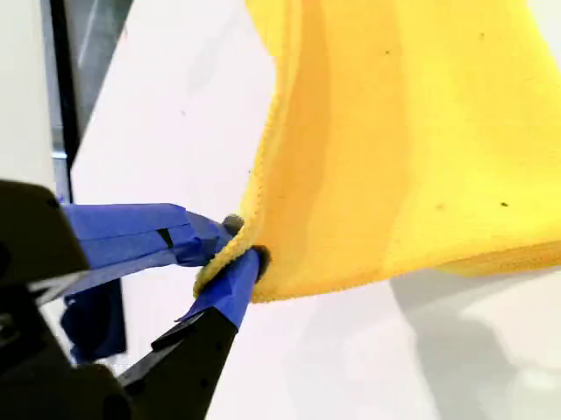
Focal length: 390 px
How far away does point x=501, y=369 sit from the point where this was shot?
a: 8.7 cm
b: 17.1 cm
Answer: b
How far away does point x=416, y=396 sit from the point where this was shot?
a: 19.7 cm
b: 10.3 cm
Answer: a
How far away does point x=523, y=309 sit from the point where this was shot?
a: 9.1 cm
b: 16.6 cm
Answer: b
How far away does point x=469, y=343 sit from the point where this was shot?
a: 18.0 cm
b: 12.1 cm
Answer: a
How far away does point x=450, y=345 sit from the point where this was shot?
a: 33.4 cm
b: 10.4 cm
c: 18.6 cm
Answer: c
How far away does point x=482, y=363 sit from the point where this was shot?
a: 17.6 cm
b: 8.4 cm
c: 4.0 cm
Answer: a
